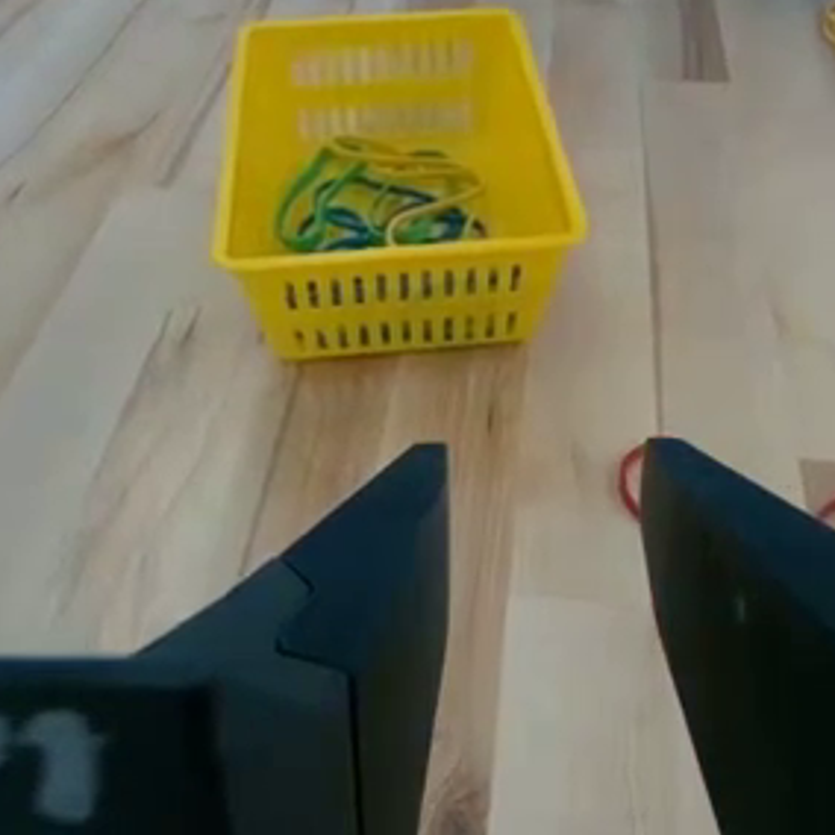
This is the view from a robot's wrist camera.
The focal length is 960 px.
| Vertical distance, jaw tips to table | 151mm. |
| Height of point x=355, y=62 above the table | 41mm. |
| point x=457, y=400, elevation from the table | 0mm. |
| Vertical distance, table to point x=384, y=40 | 49mm. |
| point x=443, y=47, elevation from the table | 45mm. |
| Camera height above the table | 242mm. |
